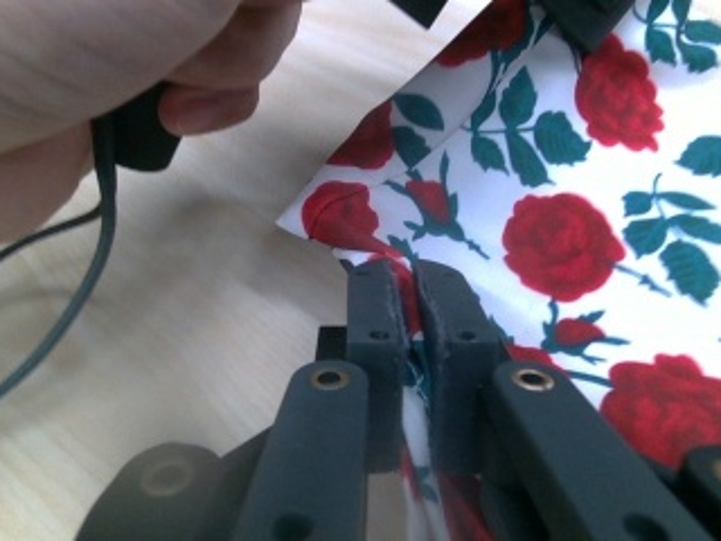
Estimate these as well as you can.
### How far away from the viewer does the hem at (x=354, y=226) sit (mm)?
122 millimeters.

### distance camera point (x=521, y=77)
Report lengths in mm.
149 millimeters.

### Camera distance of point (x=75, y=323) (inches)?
5.2 inches.

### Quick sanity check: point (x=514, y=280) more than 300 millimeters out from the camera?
No.

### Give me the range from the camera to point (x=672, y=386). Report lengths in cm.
9.2 centimeters.

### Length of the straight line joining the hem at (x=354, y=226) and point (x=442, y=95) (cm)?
4.9 centimeters.

